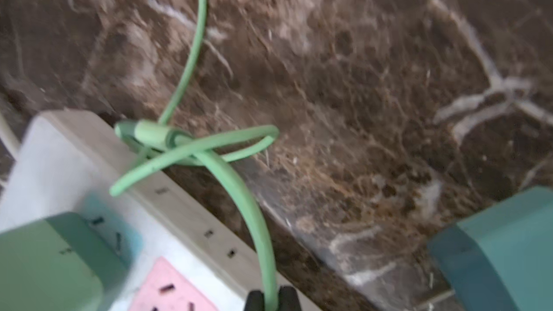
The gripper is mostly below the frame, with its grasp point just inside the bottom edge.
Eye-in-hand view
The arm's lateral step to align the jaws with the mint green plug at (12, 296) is 0.08 m to the left.
